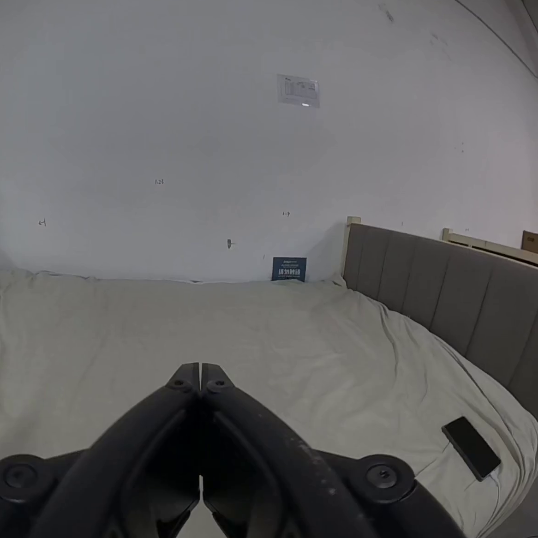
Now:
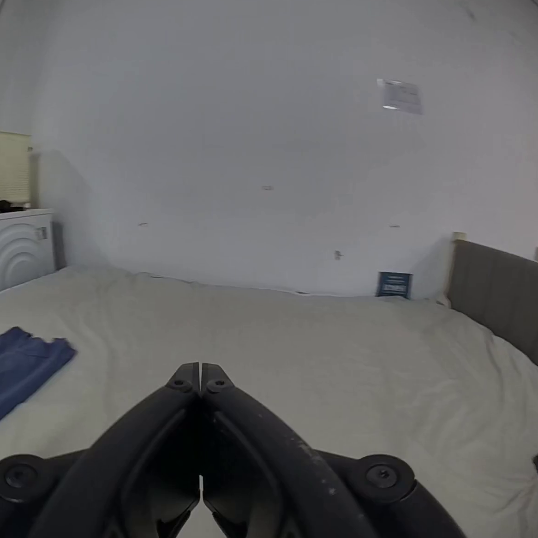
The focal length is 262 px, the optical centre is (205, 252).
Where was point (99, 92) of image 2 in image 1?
[5, 90]
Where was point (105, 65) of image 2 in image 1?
[14, 63]
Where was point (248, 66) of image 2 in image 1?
[147, 63]
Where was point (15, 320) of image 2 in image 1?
out of view
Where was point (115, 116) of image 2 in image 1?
[18, 114]
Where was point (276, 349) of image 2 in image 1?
[157, 334]
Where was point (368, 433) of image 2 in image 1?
hidden
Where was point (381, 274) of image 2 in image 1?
[276, 260]
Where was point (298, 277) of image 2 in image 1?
[192, 267]
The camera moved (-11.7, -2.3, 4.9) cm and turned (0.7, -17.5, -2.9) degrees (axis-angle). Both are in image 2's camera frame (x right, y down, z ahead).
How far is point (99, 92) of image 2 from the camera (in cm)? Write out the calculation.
Match in image 1: (5, 90)
Lens distortion: too large to triangulate
Estimated depth ≈ 130.4 cm
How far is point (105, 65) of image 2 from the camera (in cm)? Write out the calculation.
Match in image 1: (14, 63)
Lens distortion: too large to triangulate
Estimated depth ≈ 126.0 cm
